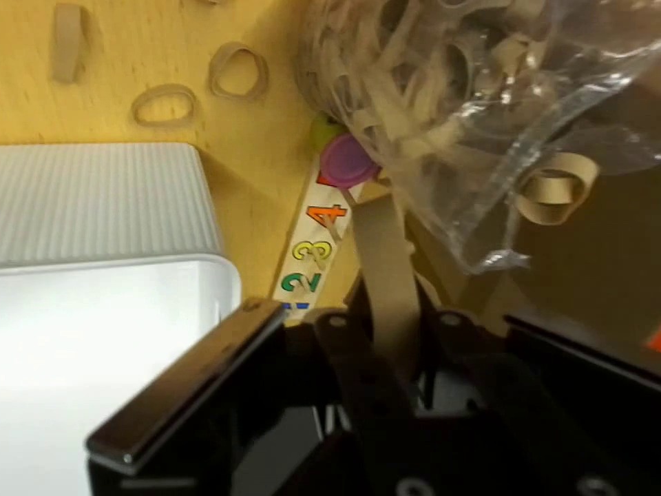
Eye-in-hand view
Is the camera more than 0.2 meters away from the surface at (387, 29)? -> Yep
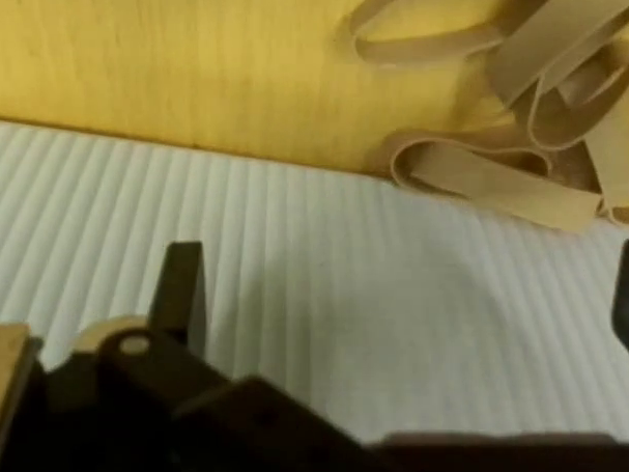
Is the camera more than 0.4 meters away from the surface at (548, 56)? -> Nope
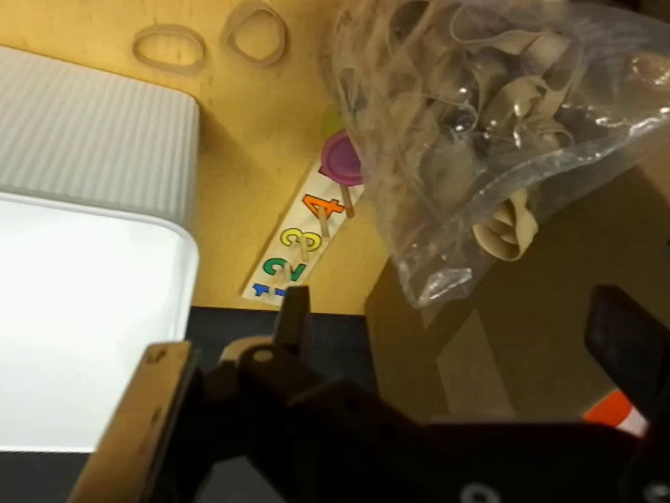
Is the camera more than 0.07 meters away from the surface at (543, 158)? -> Yep
